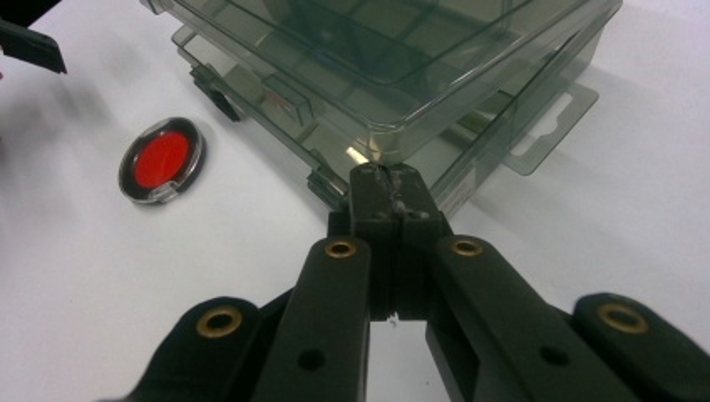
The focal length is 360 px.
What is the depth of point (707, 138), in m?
0.143
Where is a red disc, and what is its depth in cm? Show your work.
Pixel: (161, 161)
Edge pixels: (138, 183), (183, 138)
Span in the image = √((183 - 138)² + (183 - 138)²) = 64 px
Actual span ≈ 3.9 cm
Distance = focal length × actual span / span in the image = 360 × 3.9 / 64 = 21.9 cm
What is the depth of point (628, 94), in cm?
16.1
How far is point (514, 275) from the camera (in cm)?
6.8
